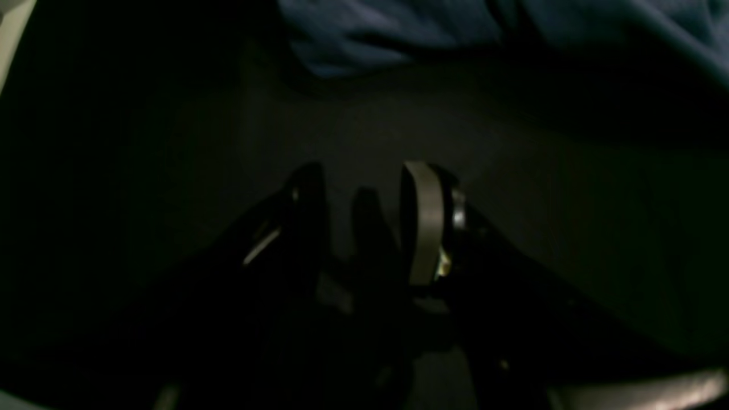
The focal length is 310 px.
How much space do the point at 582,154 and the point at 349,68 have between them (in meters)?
0.152

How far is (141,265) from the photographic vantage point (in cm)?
18.2

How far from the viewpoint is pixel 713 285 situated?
144 millimetres

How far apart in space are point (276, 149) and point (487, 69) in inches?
5.68

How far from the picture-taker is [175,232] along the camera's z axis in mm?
186

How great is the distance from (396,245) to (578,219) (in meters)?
0.096

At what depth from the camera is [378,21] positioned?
0.194 metres

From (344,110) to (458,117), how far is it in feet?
0.235

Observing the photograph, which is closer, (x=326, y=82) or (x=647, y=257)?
(x=647, y=257)

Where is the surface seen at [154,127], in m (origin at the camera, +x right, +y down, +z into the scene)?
(-0.152, -0.057, 0.216)

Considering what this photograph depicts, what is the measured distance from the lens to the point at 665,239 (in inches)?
5.99

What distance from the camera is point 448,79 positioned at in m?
0.199

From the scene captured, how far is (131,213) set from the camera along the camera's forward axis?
0.637 ft

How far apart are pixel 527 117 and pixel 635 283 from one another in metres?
0.104

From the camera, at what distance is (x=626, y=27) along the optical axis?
166 millimetres

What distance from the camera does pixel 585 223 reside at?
0.160 metres

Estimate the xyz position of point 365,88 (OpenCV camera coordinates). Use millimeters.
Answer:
(-3, -79, 204)

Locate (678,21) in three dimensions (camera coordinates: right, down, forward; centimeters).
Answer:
(17.5, -10.6, 17.1)

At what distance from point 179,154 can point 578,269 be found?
24.6 cm

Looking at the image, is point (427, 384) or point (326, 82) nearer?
point (427, 384)
